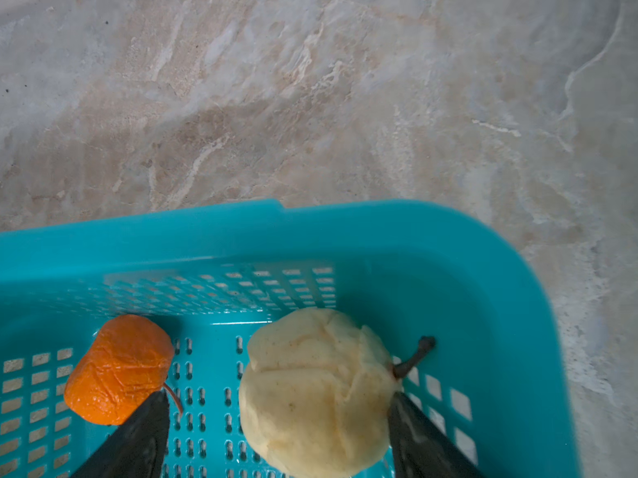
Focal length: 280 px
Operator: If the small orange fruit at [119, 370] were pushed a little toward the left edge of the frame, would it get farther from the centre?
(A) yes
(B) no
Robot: A
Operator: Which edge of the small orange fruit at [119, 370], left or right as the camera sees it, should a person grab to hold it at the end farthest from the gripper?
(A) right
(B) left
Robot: B
